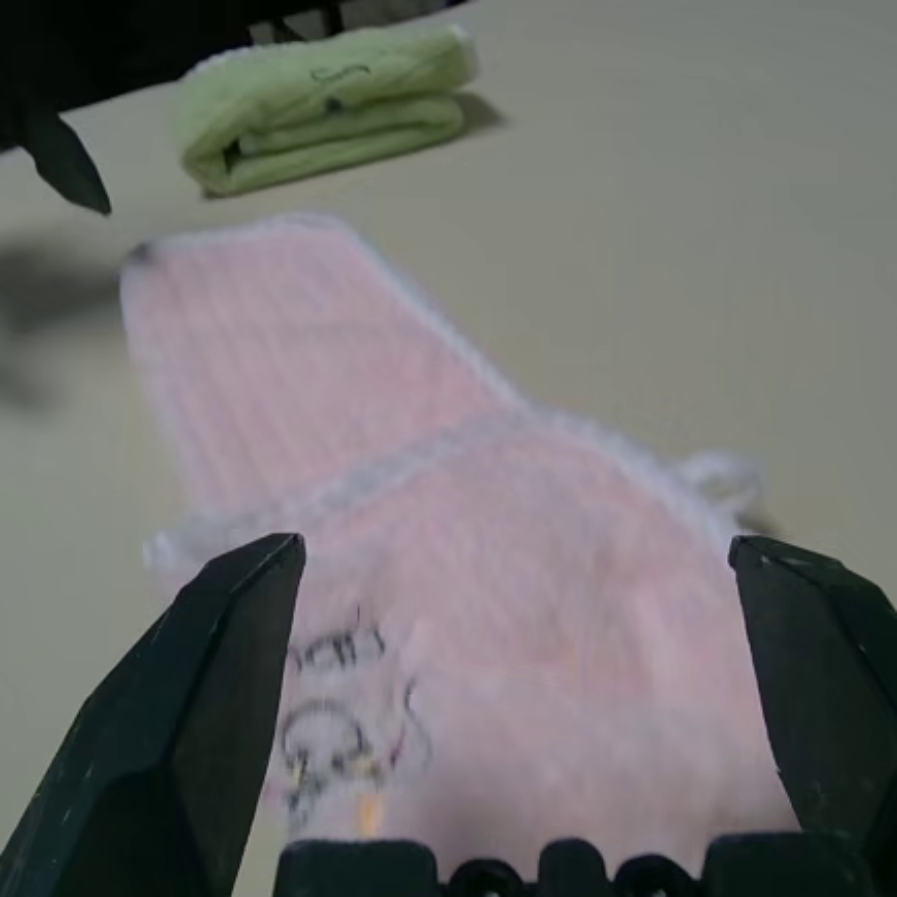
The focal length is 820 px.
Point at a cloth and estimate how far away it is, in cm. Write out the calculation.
Position in the image: (271, 114)
Edge pixels: (179, 132), (469, 79)
Apparent span = √((469 − 179)² + (132 − 79)²) = 295 px
Actual span ≈ 17.5 cm
Distance from the camera = focal length × actual span / apparent span = 820 × 17.5 / 295 = 48.6 cm
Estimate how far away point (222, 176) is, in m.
0.471
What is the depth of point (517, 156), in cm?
45.8
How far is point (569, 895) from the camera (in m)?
0.061
